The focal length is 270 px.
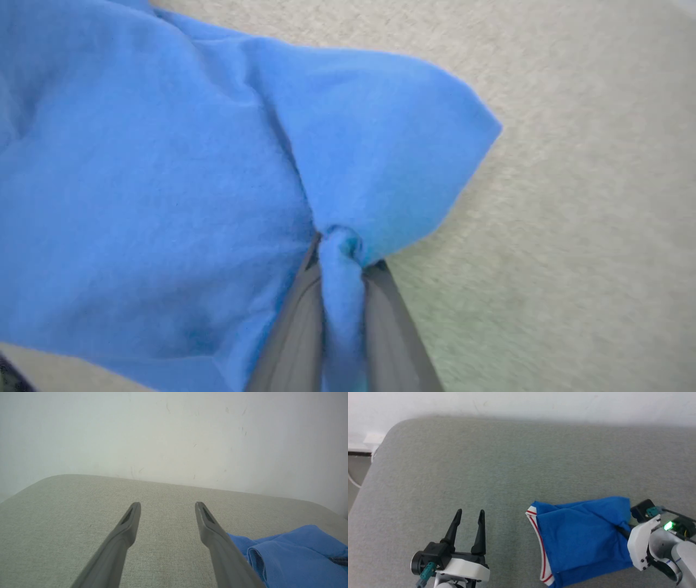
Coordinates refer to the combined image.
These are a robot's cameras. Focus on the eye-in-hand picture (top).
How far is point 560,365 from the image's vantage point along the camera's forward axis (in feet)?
0.350

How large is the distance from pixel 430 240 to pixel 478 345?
47 mm

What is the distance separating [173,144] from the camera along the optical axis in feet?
0.331

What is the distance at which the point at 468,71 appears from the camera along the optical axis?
137mm

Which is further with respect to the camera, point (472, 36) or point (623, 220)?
point (472, 36)

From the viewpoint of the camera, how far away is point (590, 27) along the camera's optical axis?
14.6 centimetres

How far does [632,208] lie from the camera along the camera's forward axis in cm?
11.9

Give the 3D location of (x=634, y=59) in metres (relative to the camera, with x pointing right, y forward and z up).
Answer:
(0.163, 0.141, 0.076)

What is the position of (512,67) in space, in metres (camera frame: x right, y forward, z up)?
(0.087, 0.137, 0.066)

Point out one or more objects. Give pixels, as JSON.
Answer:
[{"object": "blue cloth", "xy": [163, 180]}]

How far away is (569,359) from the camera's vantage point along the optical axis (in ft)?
0.351

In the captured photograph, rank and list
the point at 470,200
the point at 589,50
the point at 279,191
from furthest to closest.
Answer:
1. the point at 589,50
2. the point at 470,200
3. the point at 279,191

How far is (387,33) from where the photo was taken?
14.4cm

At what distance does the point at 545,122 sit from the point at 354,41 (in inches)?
4.16

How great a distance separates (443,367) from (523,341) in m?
0.035

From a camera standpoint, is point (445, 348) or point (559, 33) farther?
point (559, 33)

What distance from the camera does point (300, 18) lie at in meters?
0.148

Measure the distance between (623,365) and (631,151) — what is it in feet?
0.323
